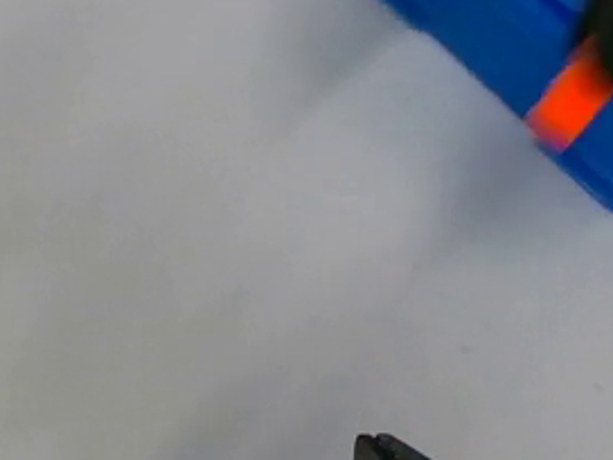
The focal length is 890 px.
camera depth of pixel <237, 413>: 38 centimeters
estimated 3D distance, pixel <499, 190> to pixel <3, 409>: 26 centimeters
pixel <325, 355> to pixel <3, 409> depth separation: 5 centimeters
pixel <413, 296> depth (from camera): 42 centimeters
